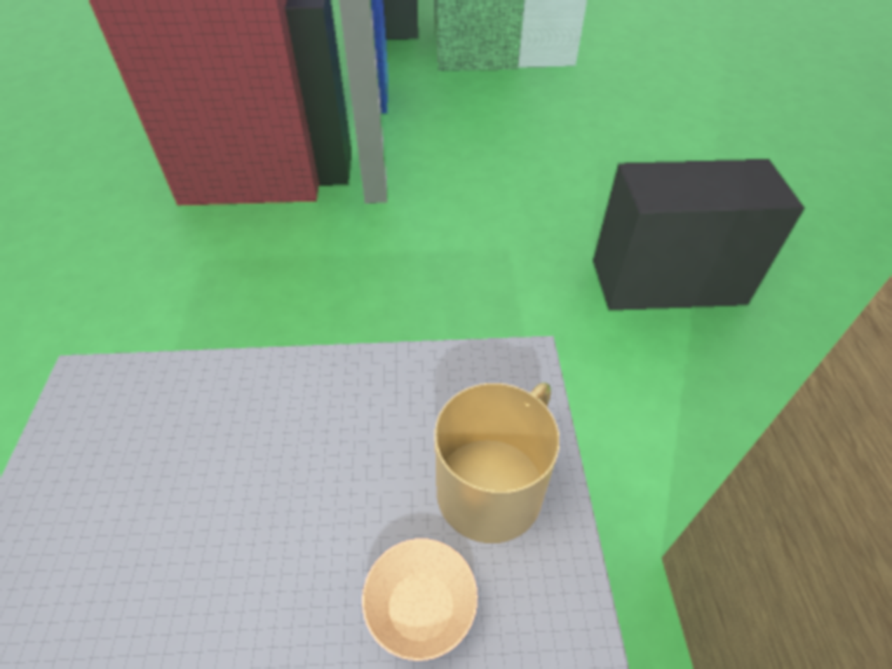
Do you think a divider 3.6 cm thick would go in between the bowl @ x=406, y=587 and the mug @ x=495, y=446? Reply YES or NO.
NO
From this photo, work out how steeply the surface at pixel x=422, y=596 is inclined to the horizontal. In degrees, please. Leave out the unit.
0
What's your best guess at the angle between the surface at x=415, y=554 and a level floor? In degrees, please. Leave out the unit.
58
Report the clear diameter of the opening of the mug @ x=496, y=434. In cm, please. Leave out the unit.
9.5
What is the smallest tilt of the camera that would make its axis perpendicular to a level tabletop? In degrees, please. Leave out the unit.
40
